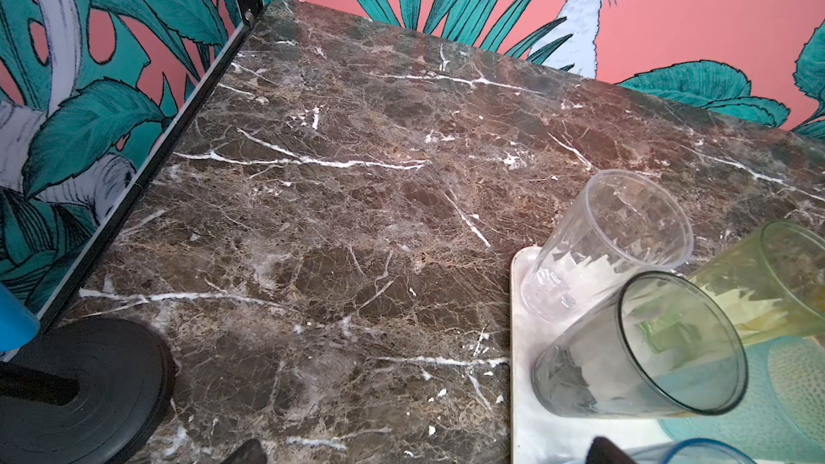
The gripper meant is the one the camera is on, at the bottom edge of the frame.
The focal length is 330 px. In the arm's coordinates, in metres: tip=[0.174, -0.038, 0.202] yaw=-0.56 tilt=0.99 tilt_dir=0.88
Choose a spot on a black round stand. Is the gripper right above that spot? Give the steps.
Black round stand: pixel (42, 447)
Where the gripper would land: (376, 462)
Gap right in the image ≈ -0.226 m
Gap up in the image ≈ 0.010 m
Image right, in the arm's axes = (cos(yaw), sin(yaw)) = (cos(-0.56), sin(-0.56)) = (0.847, -0.531)
Image up, in the arm's axes = (-sin(yaw), cos(yaw)) = (0.531, 0.847)
Move = gap right × image right + gap up × image up = -0.226 × (0.847, -0.531) + 0.010 × (0.531, 0.847) = (-0.186, 0.128) m
New position = tip + move = (0.174, -0.038) + (-0.186, 0.128) = (-0.012, 0.090) m
Length of the move = √((-0.186)² + 0.128²) = 0.226 m
Lined up (within 0.02 m)? 0.226 ≥ 0.02, so no
